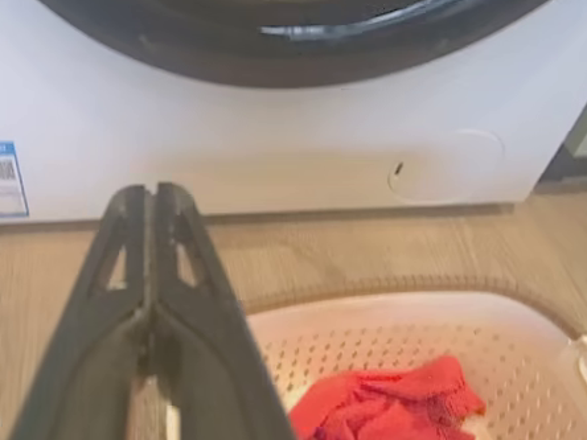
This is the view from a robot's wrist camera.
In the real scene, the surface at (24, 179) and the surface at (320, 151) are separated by 11.0 inches, point to point.
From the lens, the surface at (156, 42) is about 17.5 inches away.
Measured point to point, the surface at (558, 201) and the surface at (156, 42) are 21.5 inches apart.
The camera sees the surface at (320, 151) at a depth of 24.5 inches.
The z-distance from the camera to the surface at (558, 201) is 31.9 inches.
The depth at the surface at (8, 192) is 23.3 inches.
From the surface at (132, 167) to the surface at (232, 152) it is 3.7 inches.
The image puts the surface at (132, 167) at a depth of 23.4 inches.
